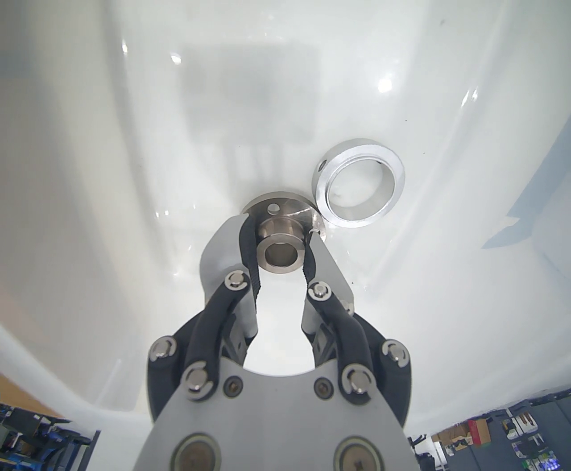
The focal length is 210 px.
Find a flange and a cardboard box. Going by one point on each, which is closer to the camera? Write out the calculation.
Flange: at (284, 218), depth ≈ 12.9 cm
Cardboard box: at (478, 427), depth ≈ 309.0 cm
Compare the depths: 12.9 < 309.0
Closer to the camera: flange
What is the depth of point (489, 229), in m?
0.15
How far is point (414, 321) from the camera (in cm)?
21.7
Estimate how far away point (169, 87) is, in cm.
9.8
